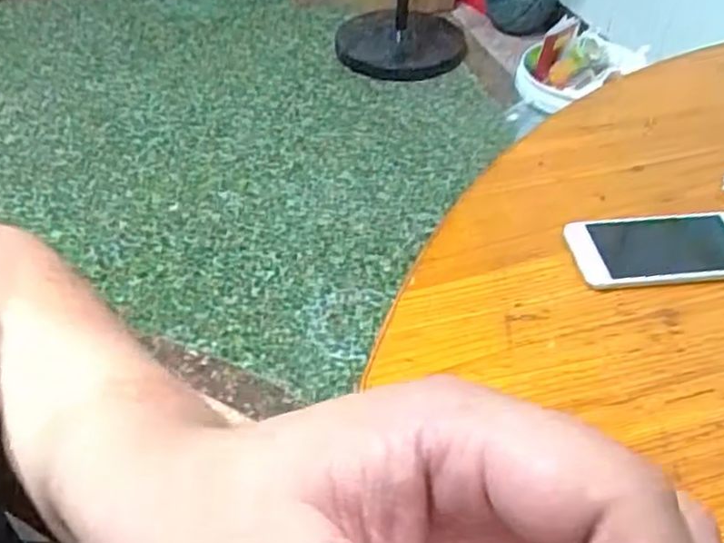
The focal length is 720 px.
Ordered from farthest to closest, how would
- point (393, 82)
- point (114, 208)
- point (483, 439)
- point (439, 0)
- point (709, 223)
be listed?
point (439, 0) > point (393, 82) > point (114, 208) > point (709, 223) > point (483, 439)

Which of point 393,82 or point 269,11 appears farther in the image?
point 269,11

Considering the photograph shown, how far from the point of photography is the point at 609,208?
0.55 meters

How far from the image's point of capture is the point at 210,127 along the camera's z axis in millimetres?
1996

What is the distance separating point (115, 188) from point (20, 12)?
1113 mm

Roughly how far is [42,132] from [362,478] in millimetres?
2071

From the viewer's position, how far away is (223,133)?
1.97m

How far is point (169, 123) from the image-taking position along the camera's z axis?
6.622 feet

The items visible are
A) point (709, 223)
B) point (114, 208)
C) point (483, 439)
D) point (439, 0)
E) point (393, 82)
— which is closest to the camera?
point (483, 439)

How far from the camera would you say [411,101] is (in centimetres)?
208.8

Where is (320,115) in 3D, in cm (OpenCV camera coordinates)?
(-11.7, -43.7, 202.9)

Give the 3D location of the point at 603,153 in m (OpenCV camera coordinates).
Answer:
(0.198, -0.097, 0.590)

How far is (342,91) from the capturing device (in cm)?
214.4

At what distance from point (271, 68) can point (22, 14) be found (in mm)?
928

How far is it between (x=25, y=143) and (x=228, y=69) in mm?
675

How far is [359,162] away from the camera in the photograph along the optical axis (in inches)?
73.91

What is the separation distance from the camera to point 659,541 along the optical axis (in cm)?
12.3

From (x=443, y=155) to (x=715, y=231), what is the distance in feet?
4.55

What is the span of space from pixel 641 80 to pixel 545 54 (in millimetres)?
990

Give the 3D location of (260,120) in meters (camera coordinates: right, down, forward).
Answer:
(-0.286, -0.424, 2.026)

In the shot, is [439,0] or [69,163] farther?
[439,0]

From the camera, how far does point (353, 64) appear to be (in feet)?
7.26
